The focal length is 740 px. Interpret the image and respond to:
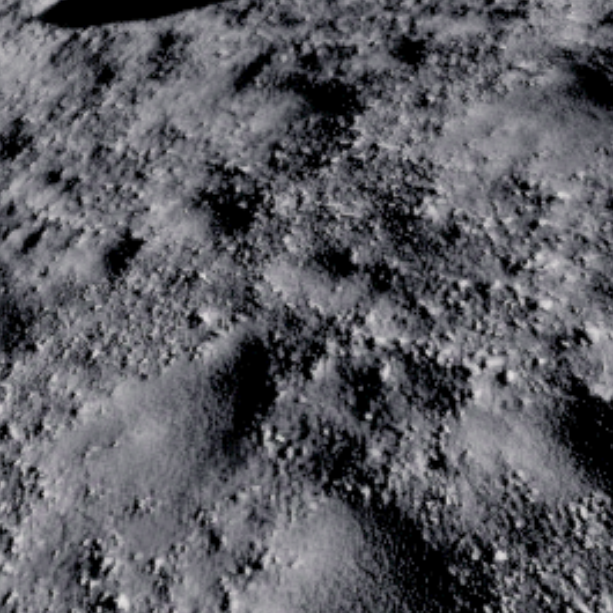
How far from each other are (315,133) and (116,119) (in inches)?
115

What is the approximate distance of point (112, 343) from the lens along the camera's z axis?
213 inches

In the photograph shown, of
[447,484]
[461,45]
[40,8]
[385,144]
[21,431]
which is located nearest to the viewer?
[447,484]

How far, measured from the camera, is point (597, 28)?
794 centimetres

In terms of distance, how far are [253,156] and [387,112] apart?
131 cm

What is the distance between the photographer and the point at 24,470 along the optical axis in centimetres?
447

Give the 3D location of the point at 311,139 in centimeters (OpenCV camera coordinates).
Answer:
(-3, -155, 753)

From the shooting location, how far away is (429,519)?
369 cm

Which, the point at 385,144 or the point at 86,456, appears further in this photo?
the point at 385,144

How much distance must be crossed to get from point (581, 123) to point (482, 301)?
7.53ft

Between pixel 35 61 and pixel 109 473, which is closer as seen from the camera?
pixel 109 473

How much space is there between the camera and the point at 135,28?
12.0 m

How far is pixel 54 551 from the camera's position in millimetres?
3896

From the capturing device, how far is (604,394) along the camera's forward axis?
4.17m

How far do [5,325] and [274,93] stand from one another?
14.1 feet

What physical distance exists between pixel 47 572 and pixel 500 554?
7.66 ft

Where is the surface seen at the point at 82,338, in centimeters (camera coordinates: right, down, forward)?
(-175, 26, 554)

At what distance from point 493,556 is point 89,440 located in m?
2.52

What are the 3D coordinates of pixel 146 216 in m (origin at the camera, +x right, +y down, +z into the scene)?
(-1.54, -0.83, 7.00)

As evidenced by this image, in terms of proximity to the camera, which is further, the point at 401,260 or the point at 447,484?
the point at 401,260

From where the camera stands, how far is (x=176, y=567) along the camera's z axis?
12.0 ft

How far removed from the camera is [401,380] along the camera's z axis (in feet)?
14.9

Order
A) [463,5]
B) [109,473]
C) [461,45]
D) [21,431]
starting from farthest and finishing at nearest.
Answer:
[463,5]
[461,45]
[21,431]
[109,473]
